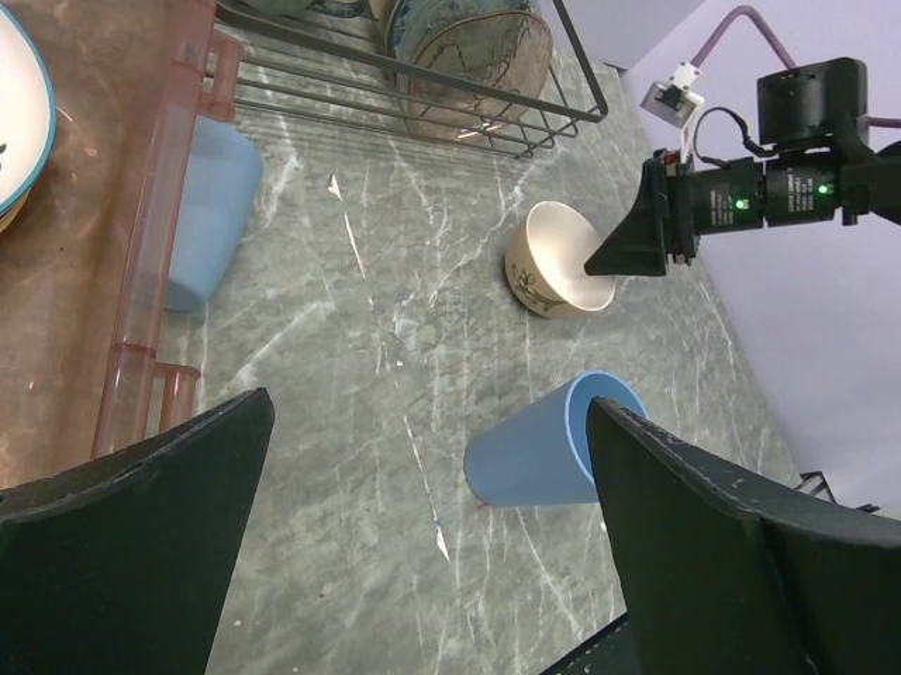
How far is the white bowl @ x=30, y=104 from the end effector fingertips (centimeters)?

30.3 cm.

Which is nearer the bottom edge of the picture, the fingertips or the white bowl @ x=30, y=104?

The fingertips.

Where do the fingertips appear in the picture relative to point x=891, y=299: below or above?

Below.

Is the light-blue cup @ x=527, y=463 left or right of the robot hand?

Right.

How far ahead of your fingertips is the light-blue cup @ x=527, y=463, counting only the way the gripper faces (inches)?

3.6 in.

